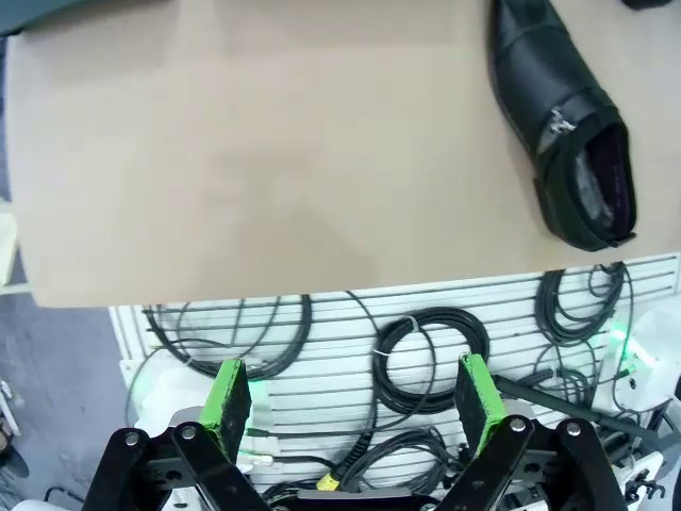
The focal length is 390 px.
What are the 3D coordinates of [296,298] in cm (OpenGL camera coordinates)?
(-5.9, -5.5, -51.9)

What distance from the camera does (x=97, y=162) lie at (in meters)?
0.329

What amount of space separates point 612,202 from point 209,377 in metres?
0.542

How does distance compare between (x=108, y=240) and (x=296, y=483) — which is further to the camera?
(x=296, y=483)

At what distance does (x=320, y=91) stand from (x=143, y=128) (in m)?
0.174

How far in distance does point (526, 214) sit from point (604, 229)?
0.298ft

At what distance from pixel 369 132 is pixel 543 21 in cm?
19.7

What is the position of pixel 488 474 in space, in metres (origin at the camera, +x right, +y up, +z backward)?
(0.036, -0.052, -0.077)

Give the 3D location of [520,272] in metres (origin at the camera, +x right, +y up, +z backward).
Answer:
(0.188, -0.014, -0.370)

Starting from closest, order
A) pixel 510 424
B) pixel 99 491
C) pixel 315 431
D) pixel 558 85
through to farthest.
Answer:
1. pixel 99 491
2. pixel 510 424
3. pixel 558 85
4. pixel 315 431

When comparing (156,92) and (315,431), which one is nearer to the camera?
(156,92)

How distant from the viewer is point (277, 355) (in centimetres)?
53.8

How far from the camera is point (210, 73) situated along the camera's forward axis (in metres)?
0.313

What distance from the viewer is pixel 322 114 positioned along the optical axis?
0.326 metres

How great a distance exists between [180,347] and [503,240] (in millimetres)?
452

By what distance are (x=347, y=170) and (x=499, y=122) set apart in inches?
6.07

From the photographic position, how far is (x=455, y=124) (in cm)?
33.0

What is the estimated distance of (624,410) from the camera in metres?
0.573

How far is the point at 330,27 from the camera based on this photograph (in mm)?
305

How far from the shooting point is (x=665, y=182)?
1.128 feet

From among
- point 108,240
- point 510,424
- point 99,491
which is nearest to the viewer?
point 99,491

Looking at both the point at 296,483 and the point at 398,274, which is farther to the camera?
the point at 296,483

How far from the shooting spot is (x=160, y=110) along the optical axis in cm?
31.9
